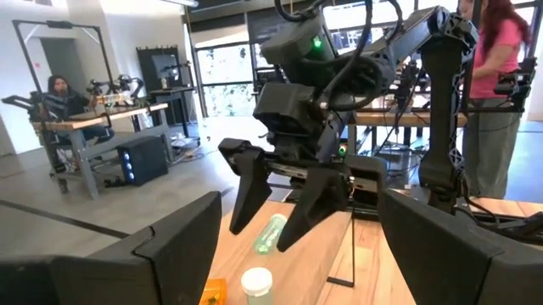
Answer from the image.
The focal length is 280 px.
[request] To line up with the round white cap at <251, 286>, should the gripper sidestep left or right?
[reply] left
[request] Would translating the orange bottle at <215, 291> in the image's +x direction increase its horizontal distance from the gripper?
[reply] no
